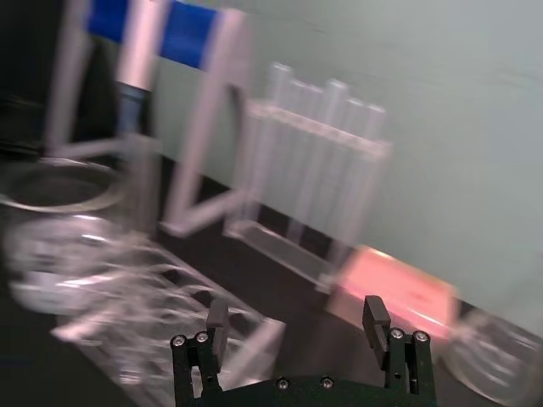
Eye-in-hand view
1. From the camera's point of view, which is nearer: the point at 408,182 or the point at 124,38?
The point at 124,38.
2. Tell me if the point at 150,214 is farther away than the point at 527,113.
Nope.
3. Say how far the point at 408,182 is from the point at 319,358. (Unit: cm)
Approx. 50 centimetres.
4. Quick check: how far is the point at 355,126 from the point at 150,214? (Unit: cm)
Approx. 32 centimetres.
